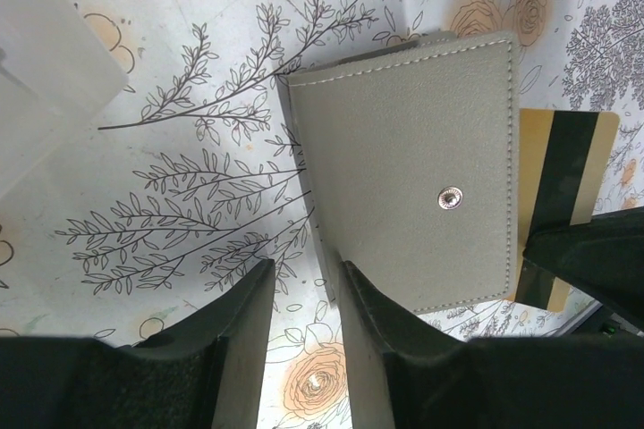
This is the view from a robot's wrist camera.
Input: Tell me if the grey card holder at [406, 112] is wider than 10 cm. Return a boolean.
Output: false
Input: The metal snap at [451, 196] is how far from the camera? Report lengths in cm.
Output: roughly 13.8 cm
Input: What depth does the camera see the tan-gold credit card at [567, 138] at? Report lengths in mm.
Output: roughly 133 mm
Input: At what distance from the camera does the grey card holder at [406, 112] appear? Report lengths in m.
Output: roughly 0.126 m
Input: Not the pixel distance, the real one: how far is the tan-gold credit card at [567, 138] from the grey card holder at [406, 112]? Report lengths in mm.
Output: roughly 59 mm
